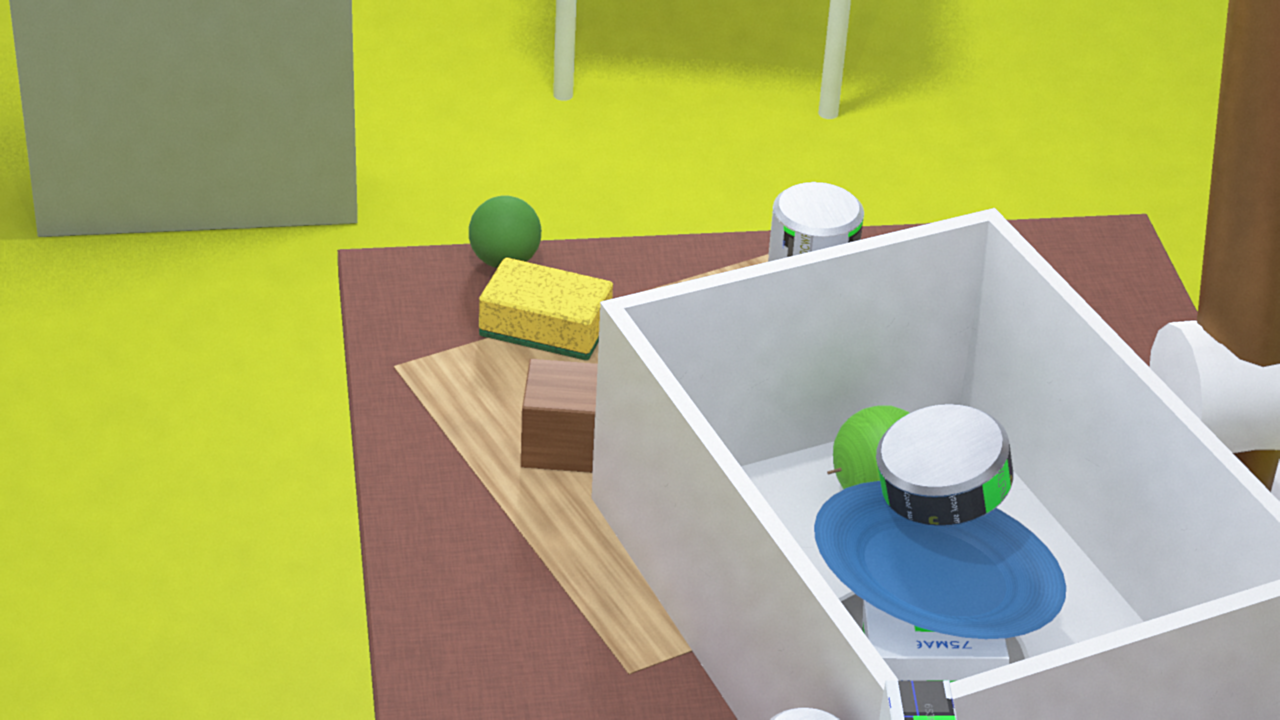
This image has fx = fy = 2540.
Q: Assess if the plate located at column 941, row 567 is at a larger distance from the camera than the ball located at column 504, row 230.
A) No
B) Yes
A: A) No
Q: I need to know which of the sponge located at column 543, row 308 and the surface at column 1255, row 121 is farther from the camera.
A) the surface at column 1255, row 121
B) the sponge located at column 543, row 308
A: B) the sponge located at column 543, row 308
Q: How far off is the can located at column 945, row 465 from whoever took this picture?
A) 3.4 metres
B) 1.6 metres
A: B) 1.6 metres
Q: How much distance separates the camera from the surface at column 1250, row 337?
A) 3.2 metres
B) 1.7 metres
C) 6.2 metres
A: B) 1.7 metres
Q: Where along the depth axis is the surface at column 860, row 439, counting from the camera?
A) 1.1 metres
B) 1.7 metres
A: B) 1.7 metres
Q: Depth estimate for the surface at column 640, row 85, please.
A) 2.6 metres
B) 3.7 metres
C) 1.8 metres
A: B) 3.7 metres
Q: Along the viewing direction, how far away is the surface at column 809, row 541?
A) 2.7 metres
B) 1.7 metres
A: B) 1.7 metres
